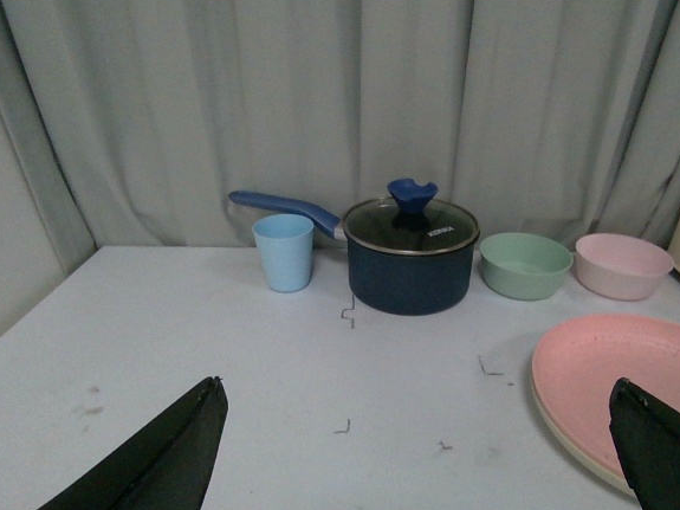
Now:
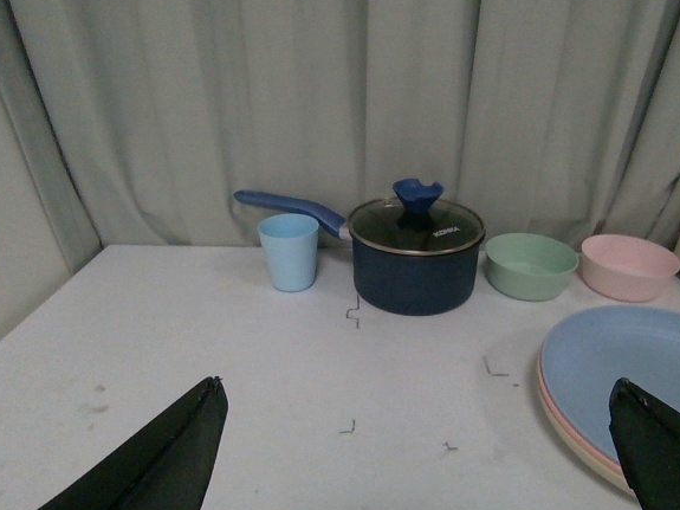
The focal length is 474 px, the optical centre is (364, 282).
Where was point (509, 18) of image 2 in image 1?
[502, 18]
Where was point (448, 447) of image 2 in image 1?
[443, 446]
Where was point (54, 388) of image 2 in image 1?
[49, 390]
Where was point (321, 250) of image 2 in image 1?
[316, 250]
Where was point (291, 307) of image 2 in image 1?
[286, 307]
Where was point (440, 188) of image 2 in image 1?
[434, 188]
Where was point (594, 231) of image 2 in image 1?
[588, 230]
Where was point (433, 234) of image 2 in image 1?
[428, 234]
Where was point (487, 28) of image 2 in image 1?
[481, 29]
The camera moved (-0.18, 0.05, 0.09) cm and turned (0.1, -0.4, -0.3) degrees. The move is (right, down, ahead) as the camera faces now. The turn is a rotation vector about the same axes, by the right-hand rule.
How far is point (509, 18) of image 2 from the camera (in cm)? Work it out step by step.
Same point in image 1: (502, 18)
Lens distortion: small
Without the rotation = (502, 18) rotated by (-0.1, 0.4, 0.3) degrees = (507, 19)
Disparity in x = 507 - 509 = -2 px, too small to triangulate
Estimated depth: about 51.5 cm
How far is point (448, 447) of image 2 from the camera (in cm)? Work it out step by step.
Same point in image 1: (443, 446)
Lens distortion: small
Without the rotation = (443, 446) rotated by (-0.1, 0.4, 0.3) degrees = (446, 448)
Disparity in x = 446 - 448 = -2 px, too small to triangulate
Estimated depth: about 40.5 cm
